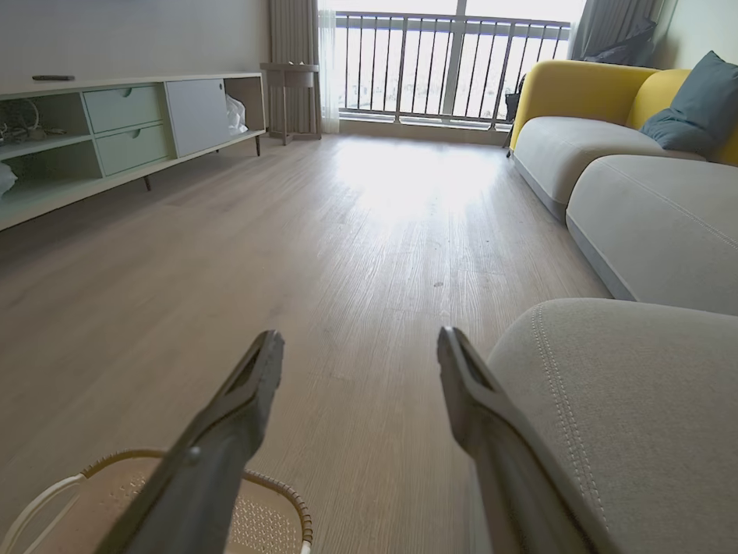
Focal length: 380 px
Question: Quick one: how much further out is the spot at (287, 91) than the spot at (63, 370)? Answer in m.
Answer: That's about 2.190 m.

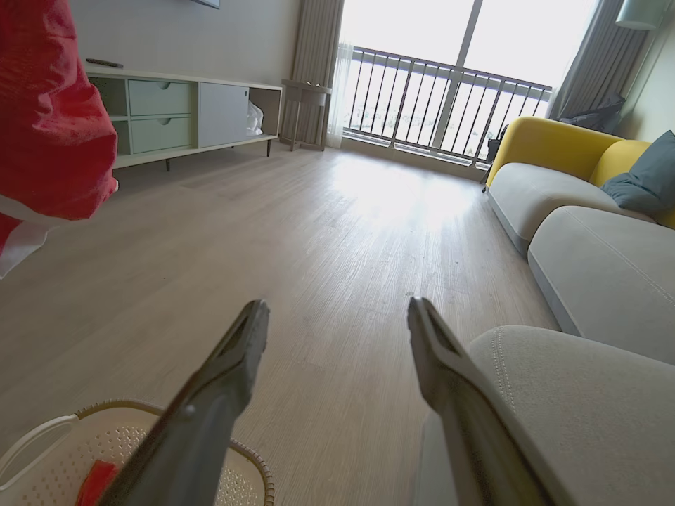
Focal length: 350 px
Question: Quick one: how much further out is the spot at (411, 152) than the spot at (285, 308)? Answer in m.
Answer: That's about 2.378 m.

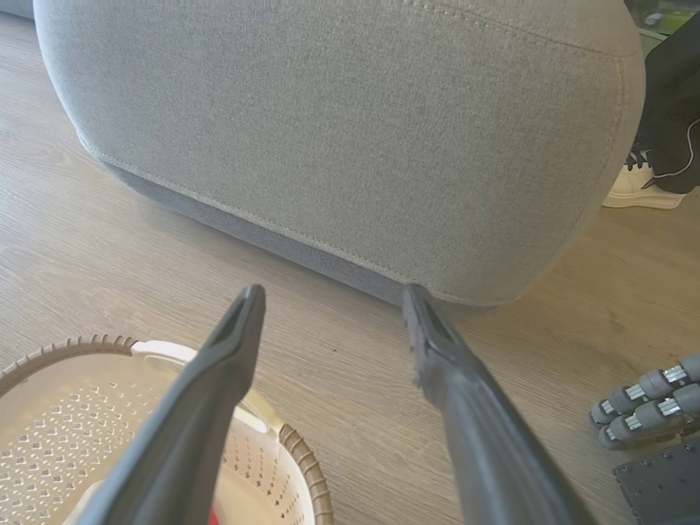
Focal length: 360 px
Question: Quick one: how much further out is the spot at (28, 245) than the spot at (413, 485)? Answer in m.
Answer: That's about 0.112 m.

